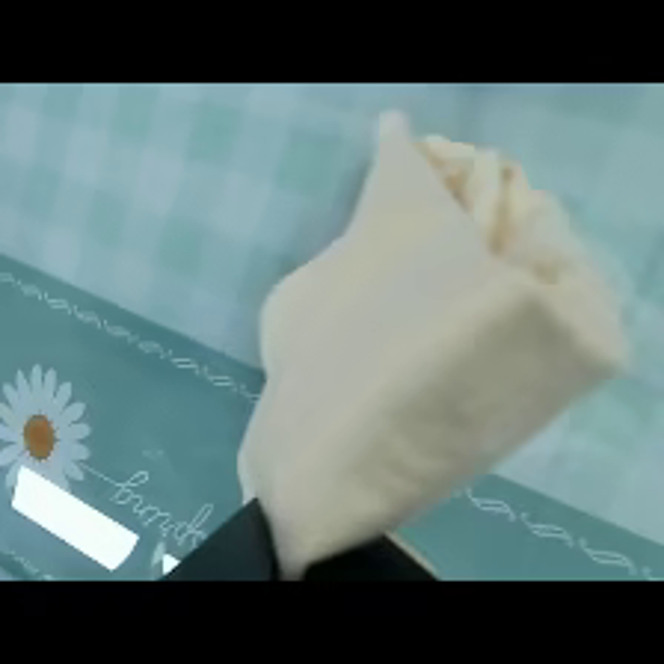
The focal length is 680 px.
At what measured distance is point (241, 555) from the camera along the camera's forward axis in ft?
0.46

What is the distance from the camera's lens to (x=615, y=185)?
353 mm

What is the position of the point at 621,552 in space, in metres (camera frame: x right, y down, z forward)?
(0.182, 0.101, 0.374)

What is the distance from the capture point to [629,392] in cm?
36.4

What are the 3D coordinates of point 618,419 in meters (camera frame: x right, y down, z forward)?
(0.178, 0.027, 0.368)

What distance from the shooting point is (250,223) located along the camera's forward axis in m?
0.47

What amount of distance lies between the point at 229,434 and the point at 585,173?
0.920 feet

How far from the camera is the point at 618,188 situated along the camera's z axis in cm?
35.3

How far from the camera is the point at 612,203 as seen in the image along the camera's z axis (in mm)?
355

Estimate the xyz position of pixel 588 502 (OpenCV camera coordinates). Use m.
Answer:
(0.167, 0.075, 0.380)

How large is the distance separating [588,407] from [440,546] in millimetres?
124

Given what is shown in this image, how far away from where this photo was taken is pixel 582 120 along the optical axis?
0.36 meters

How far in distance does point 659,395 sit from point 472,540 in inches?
5.30

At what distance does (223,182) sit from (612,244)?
25.2cm

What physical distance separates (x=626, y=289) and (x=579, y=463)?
9.9cm

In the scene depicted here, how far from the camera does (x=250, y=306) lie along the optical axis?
1.541 ft

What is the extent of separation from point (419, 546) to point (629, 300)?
7.52 inches

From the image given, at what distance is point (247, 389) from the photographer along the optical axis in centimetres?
47.8
